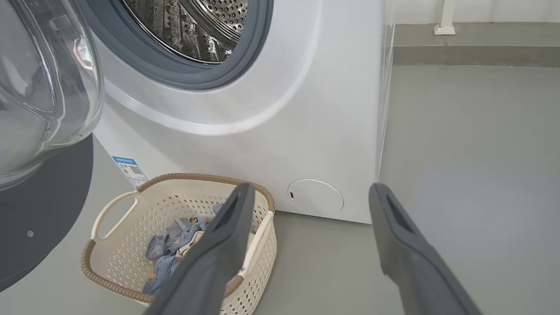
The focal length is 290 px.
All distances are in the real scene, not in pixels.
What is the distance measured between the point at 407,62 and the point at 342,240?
0.726m

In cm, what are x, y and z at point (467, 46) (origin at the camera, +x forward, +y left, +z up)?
(87.9, -60.0, 35.5)

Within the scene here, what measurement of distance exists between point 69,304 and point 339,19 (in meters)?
0.654

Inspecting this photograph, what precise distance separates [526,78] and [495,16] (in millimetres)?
324

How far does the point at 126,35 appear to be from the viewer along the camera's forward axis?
1.502ft

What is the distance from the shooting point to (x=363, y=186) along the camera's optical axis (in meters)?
0.458

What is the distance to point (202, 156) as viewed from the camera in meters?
0.538

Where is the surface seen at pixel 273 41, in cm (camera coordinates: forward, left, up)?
(36.0, 0.9, 14.5)

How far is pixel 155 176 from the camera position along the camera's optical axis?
0.641m

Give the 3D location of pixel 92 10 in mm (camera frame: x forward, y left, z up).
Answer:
(419, 269, 210)

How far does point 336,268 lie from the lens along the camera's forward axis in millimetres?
498

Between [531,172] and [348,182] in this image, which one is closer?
[348,182]

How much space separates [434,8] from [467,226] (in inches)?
31.96

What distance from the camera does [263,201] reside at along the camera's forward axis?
0.493 m

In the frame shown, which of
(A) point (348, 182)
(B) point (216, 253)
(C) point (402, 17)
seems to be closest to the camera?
(B) point (216, 253)

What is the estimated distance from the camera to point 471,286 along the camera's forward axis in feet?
1.405

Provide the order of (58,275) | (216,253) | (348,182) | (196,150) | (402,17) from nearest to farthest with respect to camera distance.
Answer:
(216,253) → (348,182) → (196,150) → (58,275) → (402,17)

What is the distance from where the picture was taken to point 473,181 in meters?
0.572

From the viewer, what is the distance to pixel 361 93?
34.8 cm

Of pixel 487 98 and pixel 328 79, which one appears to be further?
pixel 487 98

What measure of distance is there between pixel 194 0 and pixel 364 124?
0.462 meters

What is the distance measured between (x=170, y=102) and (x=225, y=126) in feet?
0.330

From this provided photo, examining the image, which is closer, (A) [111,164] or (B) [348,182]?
(B) [348,182]
